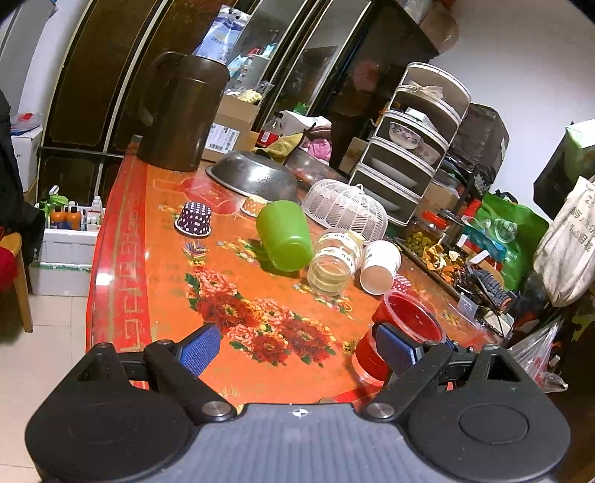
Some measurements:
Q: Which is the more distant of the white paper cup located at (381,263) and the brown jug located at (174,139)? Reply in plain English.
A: Of the white paper cup located at (381,263) and the brown jug located at (174,139), the camera is farther from the brown jug.
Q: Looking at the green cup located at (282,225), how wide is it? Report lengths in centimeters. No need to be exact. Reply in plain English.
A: The width across the green cup located at (282,225) works out to 6 centimeters.
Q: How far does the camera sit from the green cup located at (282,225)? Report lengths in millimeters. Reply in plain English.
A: In camera coordinates, the green cup located at (282,225) has a depth of 338 millimeters.
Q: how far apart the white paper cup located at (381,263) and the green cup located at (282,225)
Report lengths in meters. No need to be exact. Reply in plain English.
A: The real-world distance between the white paper cup located at (381,263) and the green cup located at (282,225) is approximately 0.16 meters.
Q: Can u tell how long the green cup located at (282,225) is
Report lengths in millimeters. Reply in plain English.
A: The object referred to as the green cup located at (282,225) is roughly 97 millimeters long.
